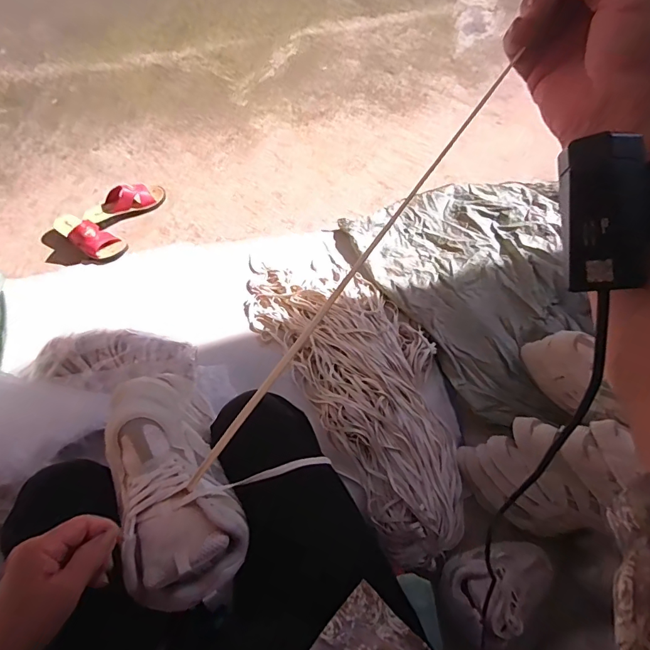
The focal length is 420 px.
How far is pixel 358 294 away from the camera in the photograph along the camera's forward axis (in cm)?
110.2

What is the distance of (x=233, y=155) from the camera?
1.40 m

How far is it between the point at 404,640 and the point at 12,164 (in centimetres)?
165.3

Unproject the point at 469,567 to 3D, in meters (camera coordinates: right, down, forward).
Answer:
(0.250, 0.419, 0.731)

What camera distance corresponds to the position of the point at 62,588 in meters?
0.32

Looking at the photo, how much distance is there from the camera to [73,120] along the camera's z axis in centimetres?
148.1

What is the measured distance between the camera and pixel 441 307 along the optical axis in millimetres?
1070

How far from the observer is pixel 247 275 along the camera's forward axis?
1.14 m

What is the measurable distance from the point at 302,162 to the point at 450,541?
3.838 ft

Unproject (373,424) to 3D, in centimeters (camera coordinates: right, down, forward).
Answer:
(10.1, 20.7, 87.8)

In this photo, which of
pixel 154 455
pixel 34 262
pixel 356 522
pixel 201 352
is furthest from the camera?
pixel 34 262

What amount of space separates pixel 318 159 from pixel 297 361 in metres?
0.77

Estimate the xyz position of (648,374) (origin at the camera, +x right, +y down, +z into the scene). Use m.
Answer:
(0.159, 0.024, 0.207)

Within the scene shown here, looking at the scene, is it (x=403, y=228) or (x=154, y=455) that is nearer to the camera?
(x=154, y=455)

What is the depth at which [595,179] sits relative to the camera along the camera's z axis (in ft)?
0.62

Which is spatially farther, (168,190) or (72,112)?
(72,112)

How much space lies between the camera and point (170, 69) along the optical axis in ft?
5.43

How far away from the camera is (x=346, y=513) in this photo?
1.714 feet

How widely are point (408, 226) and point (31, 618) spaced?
3.788ft

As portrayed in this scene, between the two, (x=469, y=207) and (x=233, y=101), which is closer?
(x=469, y=207)

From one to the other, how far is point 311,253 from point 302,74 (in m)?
0.91

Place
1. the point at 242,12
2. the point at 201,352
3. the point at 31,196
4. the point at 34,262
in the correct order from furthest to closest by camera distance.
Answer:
the point at 242,12 > the point at 31,196 > the point at 34,262 > the point at 201,352

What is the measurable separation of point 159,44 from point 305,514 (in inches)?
75.78
